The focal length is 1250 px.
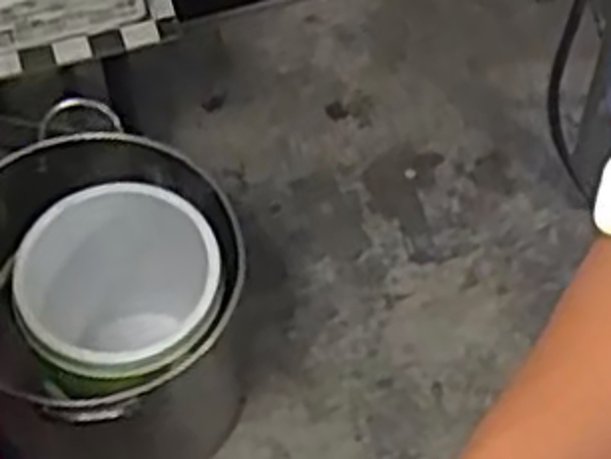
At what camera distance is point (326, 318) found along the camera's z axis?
1.659 metres

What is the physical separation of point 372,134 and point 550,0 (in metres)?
0.387

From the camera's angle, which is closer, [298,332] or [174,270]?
[174,270]

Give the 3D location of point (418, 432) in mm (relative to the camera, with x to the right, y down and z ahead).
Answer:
(139, 247, 1550)

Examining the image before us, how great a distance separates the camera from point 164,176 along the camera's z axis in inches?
57.57

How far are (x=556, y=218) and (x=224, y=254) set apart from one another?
573 millimetres

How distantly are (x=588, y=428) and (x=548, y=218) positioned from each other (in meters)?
1.406

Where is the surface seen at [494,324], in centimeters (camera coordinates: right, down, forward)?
(24.8, 12.4, 164.7)

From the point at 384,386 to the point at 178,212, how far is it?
0.374 meters

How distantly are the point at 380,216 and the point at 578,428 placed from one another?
138.6 cm

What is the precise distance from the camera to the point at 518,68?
6.129 ft

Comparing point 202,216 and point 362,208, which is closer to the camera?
point 202,216

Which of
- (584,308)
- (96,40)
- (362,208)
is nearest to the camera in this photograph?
(584,308)

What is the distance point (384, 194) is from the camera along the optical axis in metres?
1.768

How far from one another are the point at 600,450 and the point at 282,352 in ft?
4.139

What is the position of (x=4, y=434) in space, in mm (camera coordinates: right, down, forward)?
(-341, 231, 1452)

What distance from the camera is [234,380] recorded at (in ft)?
5.143

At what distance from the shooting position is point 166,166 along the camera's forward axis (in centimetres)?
146.3

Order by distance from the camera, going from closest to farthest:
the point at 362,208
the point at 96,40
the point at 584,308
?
1. the point at 584,308
2. the point at 96,40
3. the point at 362,208

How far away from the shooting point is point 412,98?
6.124 ft

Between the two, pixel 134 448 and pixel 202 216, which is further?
pixel 134 448

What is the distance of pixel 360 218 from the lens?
69.01 inches

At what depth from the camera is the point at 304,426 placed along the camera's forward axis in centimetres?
156.3
